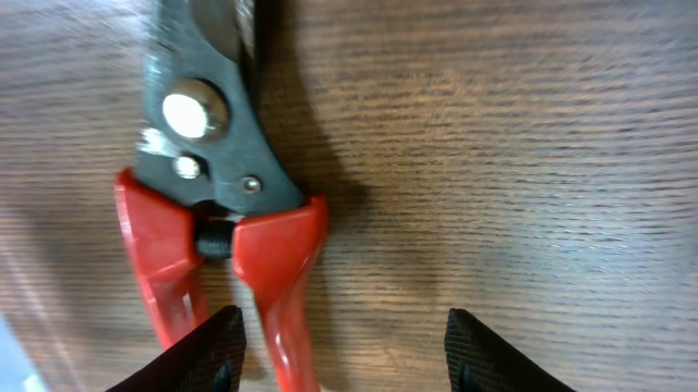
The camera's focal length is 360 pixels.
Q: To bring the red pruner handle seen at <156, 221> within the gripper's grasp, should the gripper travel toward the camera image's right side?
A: no
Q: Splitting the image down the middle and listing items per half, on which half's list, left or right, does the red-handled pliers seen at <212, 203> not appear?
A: right
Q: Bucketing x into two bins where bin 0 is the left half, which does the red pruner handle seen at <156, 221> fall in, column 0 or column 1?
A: column 0
